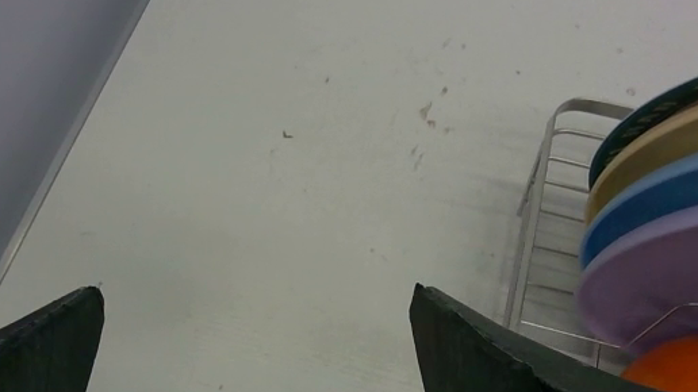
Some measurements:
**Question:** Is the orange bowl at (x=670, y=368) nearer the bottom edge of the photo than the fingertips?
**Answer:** yes

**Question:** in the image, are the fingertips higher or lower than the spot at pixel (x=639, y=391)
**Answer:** higher

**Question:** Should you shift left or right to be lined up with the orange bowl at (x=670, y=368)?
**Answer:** right

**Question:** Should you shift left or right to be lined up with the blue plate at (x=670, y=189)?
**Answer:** right

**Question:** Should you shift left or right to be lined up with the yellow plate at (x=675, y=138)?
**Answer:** right

